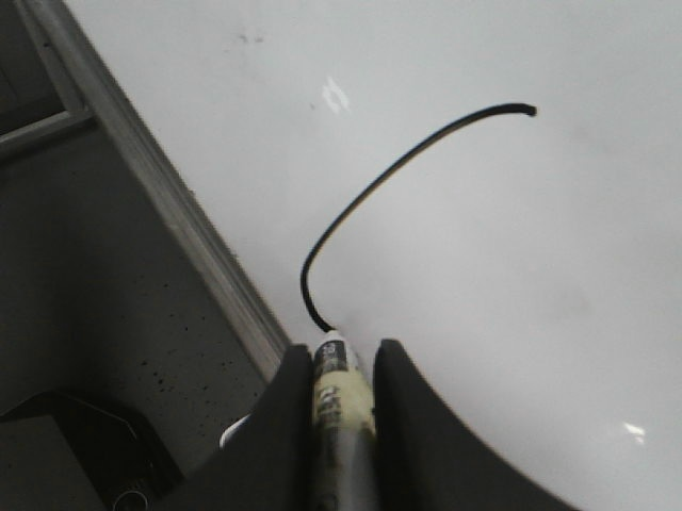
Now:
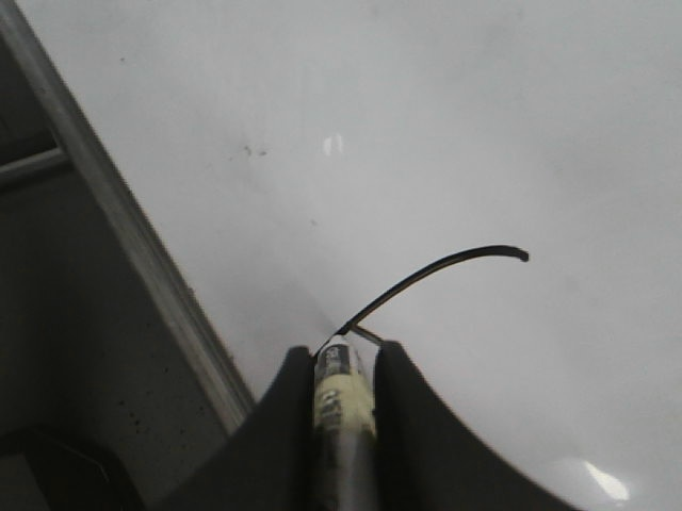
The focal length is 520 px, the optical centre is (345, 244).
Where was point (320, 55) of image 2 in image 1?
out of view
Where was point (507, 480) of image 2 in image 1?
on the gripper
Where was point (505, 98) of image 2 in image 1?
out of view
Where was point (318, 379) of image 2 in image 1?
on the gripper
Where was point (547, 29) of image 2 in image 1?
out of view
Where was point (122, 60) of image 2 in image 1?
out of view
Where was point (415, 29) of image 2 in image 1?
out of view
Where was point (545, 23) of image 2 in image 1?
out of view
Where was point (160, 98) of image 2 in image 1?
out of view
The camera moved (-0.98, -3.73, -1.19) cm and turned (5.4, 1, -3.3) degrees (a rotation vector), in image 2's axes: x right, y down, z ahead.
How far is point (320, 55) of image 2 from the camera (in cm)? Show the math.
Match in image 1: out of view, so can't triangulate
Depth ≈ 22.2 cm
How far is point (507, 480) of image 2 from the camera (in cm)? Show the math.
Match in image 1: it moves with the camera, so can't triangulate
Depth ≈ 6.5 cm
